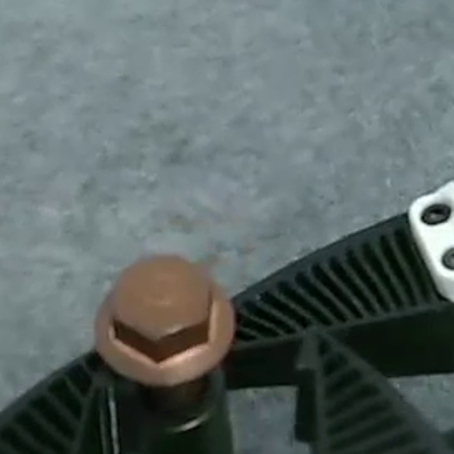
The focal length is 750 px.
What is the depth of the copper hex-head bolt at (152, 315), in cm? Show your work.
Actual size ≈ 2.0 cm
Edges: (110, 295), (227, 353)
Size in pixels = √((227 − 110)² + (353 − 295)²) = 131 px
Depth = focal length × actual size / size in pixels = 750 × 2.0 / 131 = 11.5 cm
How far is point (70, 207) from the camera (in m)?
0.364
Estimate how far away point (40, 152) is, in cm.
38.9
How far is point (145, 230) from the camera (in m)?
0.361
